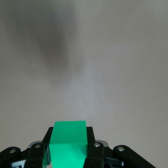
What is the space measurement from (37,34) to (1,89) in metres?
0.148

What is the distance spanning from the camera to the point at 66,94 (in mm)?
322

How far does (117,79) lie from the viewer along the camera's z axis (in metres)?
0.328

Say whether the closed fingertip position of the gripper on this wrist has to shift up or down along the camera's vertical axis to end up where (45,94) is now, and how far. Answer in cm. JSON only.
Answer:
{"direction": "up", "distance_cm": 3.6}

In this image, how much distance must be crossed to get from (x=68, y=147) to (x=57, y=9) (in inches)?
10.31

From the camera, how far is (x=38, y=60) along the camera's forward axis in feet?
0.963

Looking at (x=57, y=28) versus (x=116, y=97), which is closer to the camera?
(x=57, y=28)

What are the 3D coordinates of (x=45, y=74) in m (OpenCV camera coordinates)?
(-0.087, -0.023, 0.303)

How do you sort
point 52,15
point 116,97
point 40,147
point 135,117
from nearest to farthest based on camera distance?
point 40,147
point 52,15
point 116,97
point 135,117

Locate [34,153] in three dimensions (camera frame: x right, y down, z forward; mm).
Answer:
(-38, 54, 102)

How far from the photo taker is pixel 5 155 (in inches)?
3.95

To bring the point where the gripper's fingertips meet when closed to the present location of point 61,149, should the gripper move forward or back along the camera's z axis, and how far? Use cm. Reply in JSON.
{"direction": "back", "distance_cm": 4.6}

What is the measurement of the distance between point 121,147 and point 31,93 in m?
0.255

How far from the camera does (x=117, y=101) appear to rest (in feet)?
1.125

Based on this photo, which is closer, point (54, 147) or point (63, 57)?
point (54, 147)

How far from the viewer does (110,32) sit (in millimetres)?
297

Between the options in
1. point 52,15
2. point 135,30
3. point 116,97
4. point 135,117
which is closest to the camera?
point 52,15

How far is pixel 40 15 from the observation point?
10.67 inches

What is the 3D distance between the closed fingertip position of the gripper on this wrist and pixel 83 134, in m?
0.040

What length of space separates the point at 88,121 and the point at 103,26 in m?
0.229

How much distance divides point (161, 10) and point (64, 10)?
208 mm

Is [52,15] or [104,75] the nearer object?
[52,15]

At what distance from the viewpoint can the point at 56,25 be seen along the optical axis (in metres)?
0.279

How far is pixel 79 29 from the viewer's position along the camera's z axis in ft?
0.943

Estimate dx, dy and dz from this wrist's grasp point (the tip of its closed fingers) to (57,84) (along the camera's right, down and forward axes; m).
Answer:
(-0.046, -0.058, 0.150)

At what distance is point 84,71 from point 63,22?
0.112 metres

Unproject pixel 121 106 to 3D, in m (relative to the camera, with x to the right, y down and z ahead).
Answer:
(0.095, 0.059, 0.349)
